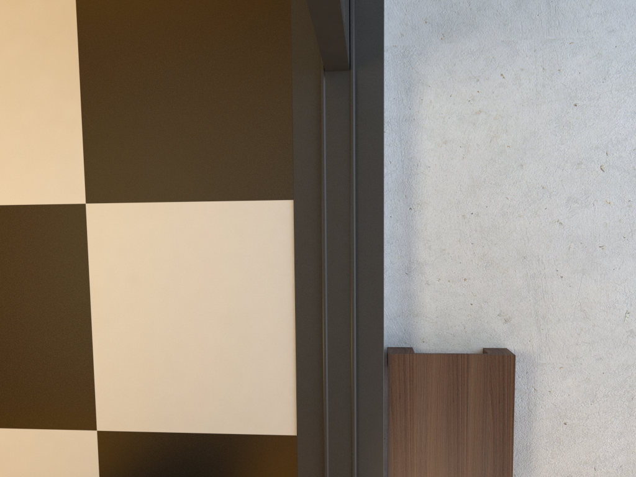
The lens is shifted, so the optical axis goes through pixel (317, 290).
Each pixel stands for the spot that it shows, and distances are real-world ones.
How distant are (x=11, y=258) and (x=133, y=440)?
637 mm

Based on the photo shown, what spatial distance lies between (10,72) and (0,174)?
29 cm

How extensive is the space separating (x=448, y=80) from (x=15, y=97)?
122 cm

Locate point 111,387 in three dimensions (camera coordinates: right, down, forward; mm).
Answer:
(-602, 284, 1599)

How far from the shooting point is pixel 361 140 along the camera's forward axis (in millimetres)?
1460

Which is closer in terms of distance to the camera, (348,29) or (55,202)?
(348,29)

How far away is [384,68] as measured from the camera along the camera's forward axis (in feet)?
4.72

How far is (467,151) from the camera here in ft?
5.15

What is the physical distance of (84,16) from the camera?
4.94ft

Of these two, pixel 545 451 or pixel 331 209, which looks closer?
pixel 331 209

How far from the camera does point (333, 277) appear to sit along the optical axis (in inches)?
58.7

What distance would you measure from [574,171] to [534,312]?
414mm

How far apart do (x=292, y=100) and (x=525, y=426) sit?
45.3 inches

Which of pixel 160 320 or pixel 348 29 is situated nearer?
pixel 348 29

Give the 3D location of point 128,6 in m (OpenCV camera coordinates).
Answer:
(-0.51, -0.77, 1.49)

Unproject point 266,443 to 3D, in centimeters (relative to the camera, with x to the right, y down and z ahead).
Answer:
(-15, 44, 157)

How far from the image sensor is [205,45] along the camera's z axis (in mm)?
1481

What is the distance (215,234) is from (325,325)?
399 millimetres

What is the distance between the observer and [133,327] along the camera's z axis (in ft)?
5.17

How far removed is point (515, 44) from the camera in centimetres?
153

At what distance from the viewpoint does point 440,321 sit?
1623mm
